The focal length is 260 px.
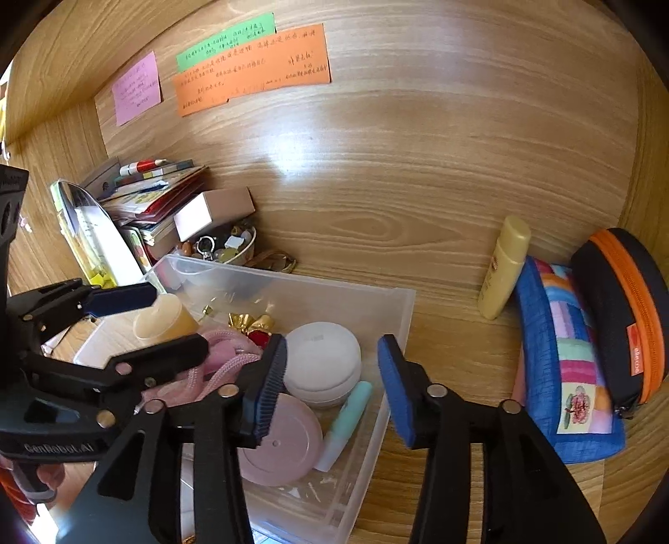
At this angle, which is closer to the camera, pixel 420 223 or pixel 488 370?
pixel 488 370

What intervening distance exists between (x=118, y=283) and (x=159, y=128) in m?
0.263

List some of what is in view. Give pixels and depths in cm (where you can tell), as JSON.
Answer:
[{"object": "mint tube", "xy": [349, 414], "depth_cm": 15.3}, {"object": "yellow bottle", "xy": [504, 268], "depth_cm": 18.7}, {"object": "clear plastic bin", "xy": [393, 318]}, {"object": "black-and-orange zip case", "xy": [627, 318]}, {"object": "blue patchwork pouch", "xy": [573, 368]}, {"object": "white round jar", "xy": [322, 360], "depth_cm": 18.2}]

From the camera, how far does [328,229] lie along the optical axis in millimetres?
288

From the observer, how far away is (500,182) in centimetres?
18.6

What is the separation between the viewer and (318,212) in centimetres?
27.8

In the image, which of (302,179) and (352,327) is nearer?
(352,327)

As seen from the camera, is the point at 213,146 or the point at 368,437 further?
the point at 213,146

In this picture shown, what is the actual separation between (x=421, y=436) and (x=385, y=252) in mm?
231

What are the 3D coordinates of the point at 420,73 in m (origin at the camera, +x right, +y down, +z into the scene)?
(0.074, -0.168, 0.154)

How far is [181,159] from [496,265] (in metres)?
0.399

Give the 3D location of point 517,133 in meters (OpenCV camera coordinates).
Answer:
(0.160, -0.123, 0.151)

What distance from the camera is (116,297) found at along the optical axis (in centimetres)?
13.1

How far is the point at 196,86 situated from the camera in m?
0.212

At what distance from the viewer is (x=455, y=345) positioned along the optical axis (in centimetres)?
21.4

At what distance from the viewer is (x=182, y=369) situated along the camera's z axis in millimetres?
106

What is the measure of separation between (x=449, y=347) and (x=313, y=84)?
0.272 m

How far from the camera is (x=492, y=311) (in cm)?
21.9
